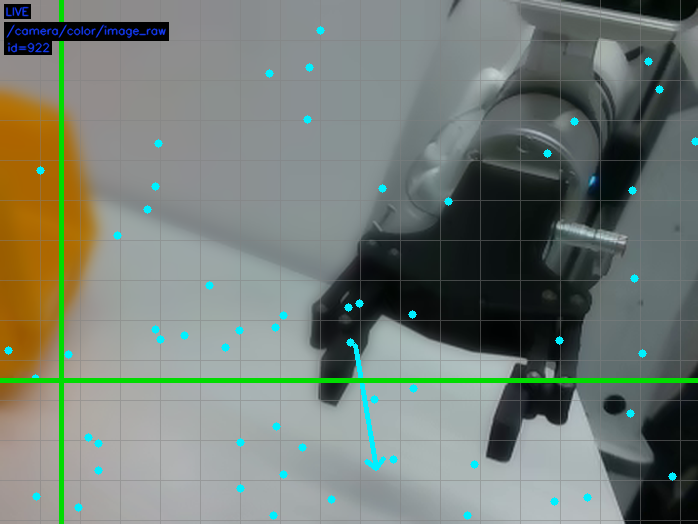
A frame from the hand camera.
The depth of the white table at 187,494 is 48 cm.
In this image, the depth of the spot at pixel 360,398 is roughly 65 cm.
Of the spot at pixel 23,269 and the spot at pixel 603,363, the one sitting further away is the spot at pixel 603,363.
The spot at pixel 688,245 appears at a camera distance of 197 cm.
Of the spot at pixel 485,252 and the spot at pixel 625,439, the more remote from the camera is the spot at pixel 625,439.
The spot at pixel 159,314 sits 65 cm from the camera.
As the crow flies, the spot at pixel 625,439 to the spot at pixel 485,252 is 175 cm.
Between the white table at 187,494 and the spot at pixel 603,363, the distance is 166 cm.
